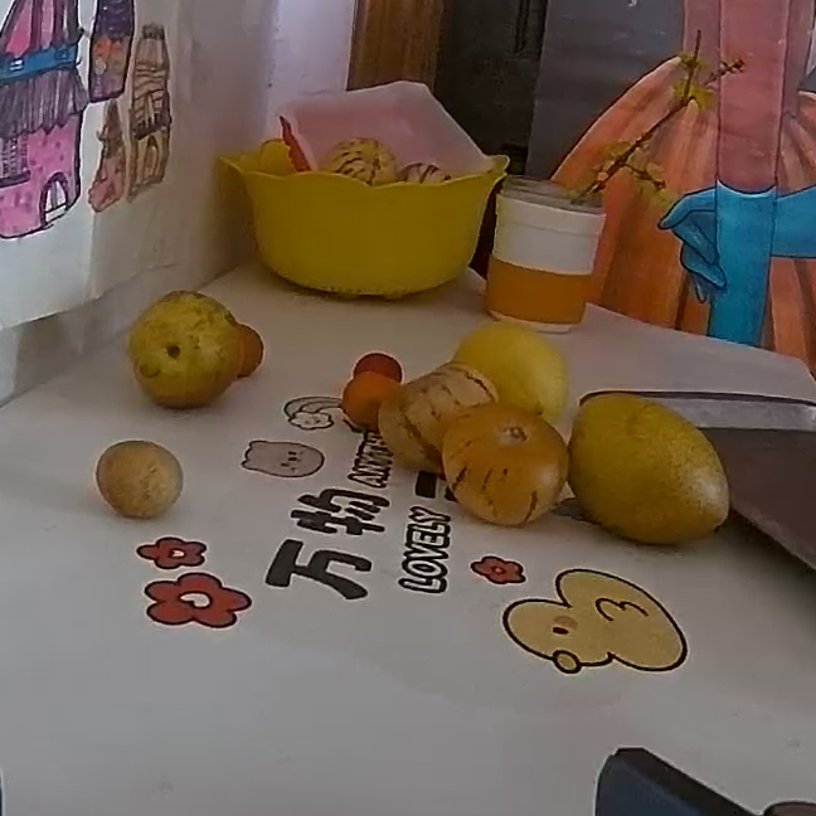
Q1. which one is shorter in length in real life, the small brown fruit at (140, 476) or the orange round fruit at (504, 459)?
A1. The small brown fruit

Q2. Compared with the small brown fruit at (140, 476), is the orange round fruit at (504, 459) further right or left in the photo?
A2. Right

